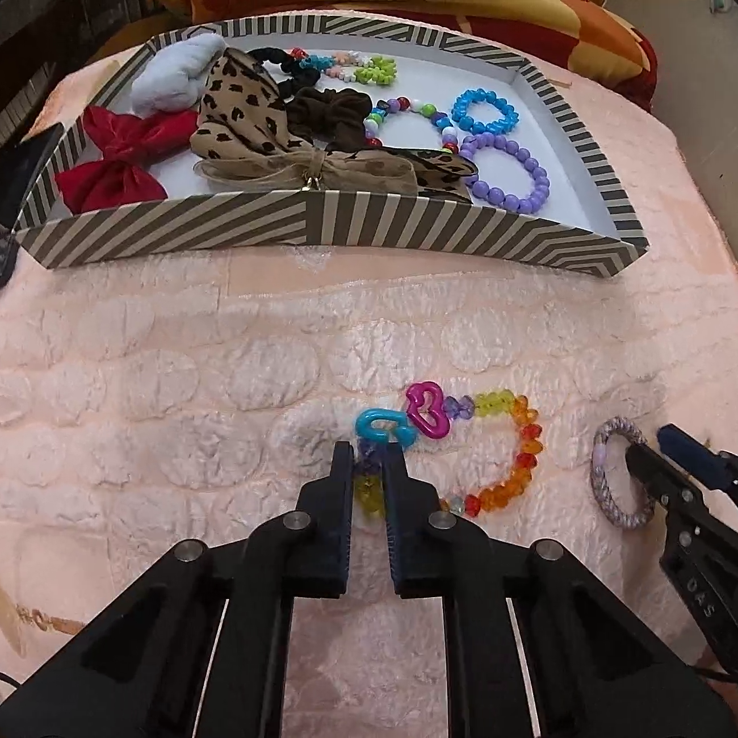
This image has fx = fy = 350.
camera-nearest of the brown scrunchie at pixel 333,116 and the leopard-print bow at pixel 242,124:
the leopard-print bow
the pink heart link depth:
0.134 m
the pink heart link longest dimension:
0.022 m
